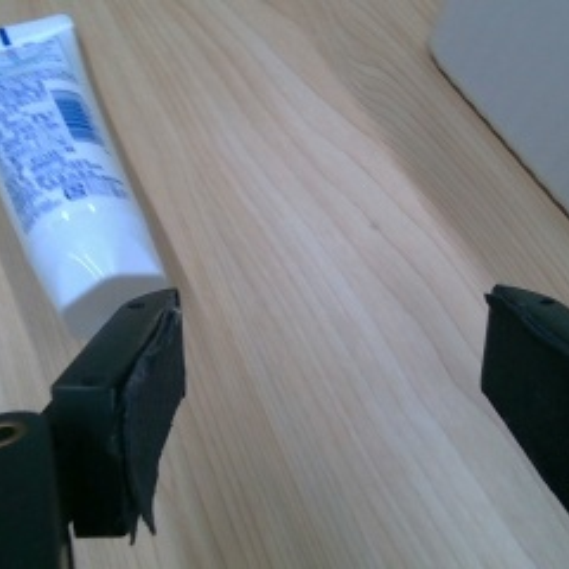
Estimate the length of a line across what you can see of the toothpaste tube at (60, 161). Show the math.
Physical size ≈ 4.4 cm
Endpoints: (0, 193), (109, 137)
Apparent size = √((109 − 0)² + (193 − 137)²) = 123 px
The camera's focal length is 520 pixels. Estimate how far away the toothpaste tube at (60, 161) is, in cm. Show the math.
Depth = focal length × physical size / apparent size = 520 × 4.4 / 123 = 18.6 cm
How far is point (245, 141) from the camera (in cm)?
22.7
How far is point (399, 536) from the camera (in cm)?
16.7
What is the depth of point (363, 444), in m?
0.177
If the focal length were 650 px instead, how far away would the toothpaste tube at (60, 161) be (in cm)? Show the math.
Depth = focal length × physical size / apparent size = 650 × 4.4 / 123 = 23.3 cm
